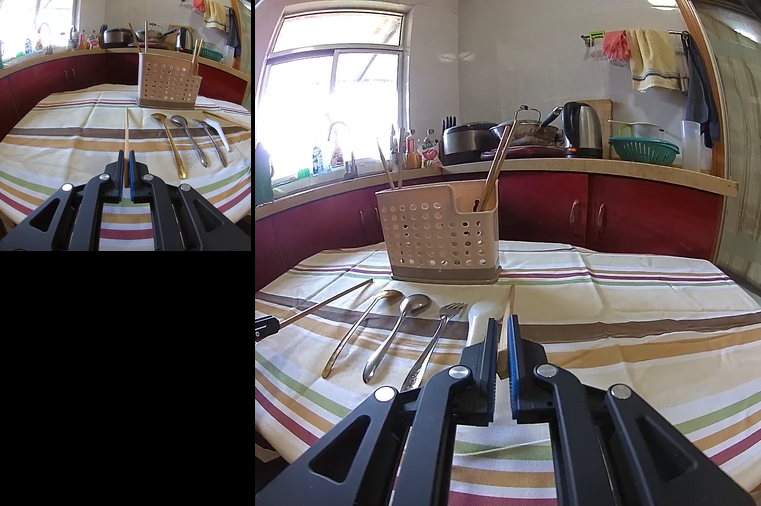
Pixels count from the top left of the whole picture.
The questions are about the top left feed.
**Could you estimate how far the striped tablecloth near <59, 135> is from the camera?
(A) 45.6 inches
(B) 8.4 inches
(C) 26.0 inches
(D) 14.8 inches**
B

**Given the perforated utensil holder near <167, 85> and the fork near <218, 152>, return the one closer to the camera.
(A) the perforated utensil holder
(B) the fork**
B

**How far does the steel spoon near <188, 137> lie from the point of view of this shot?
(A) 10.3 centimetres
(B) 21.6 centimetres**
B

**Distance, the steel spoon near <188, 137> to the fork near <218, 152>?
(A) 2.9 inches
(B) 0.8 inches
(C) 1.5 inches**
A

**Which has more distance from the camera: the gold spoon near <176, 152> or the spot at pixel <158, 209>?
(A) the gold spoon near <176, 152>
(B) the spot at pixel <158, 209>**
A

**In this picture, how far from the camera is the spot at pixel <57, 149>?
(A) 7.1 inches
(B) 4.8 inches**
A

